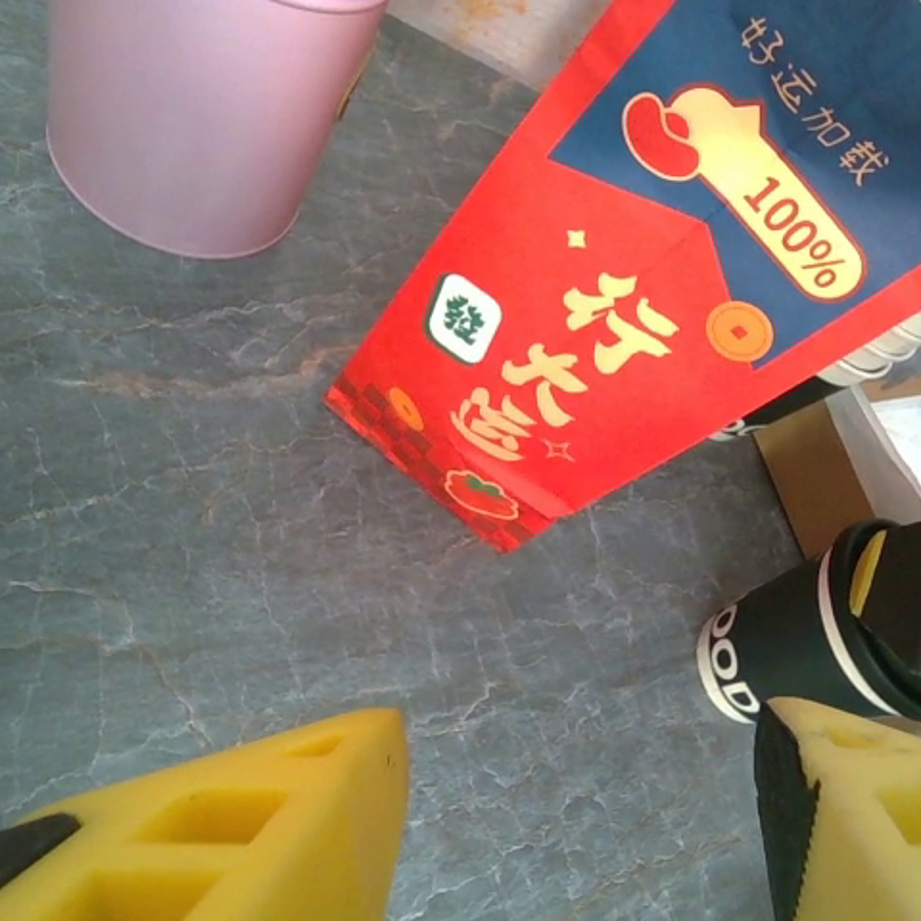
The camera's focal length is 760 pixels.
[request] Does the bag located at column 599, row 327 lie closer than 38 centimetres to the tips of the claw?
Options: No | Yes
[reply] Yes
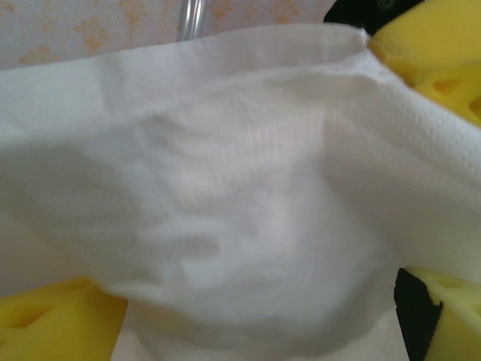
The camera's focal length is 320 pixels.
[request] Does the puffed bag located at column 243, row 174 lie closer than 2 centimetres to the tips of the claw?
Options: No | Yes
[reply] No
